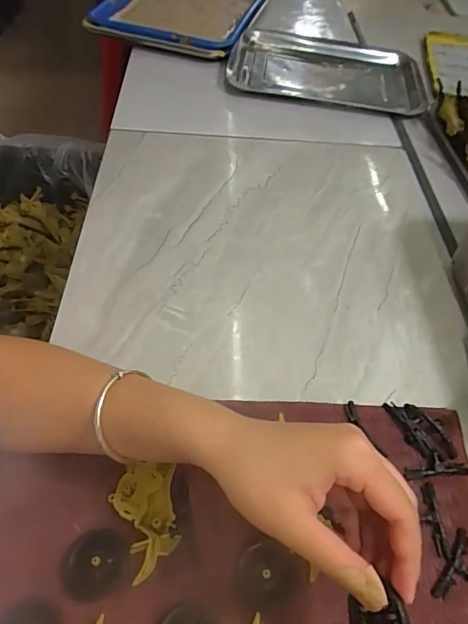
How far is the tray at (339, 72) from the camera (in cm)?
71.9
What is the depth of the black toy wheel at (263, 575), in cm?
28.3
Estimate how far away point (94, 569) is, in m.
0.278
